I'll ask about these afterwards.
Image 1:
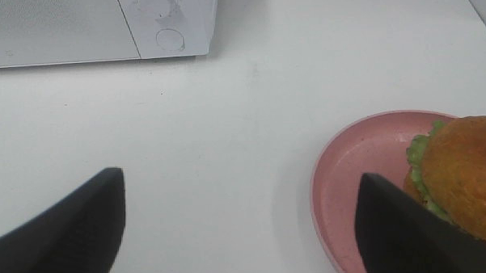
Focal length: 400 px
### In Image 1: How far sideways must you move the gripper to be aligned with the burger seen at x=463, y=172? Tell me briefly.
About 15.4 cm to the right.

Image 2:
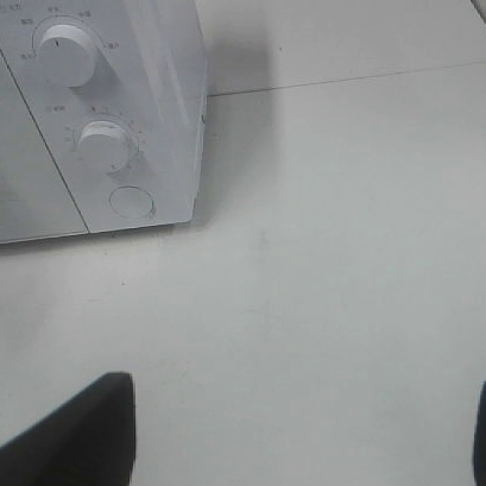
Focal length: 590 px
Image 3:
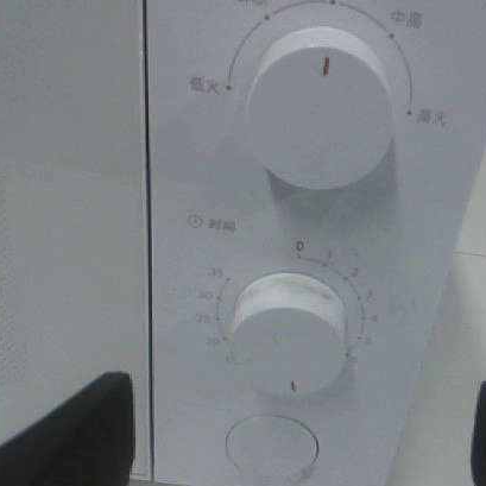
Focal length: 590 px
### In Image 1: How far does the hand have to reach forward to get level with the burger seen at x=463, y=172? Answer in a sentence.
I'd say 14.1 cm.

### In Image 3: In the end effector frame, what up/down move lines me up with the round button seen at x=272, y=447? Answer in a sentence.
That's 7.2 cm down, gripper frame.

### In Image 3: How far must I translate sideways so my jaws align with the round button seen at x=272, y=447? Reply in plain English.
For the round button seen at x=272, y=447: 1.3 cm to the left.

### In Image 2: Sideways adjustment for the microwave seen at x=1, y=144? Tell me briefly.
22.5 cm to the left, more or less.

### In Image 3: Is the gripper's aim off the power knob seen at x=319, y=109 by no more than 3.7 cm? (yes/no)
No.

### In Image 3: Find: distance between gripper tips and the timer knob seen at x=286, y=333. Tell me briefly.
Roughly 5.7 cm.

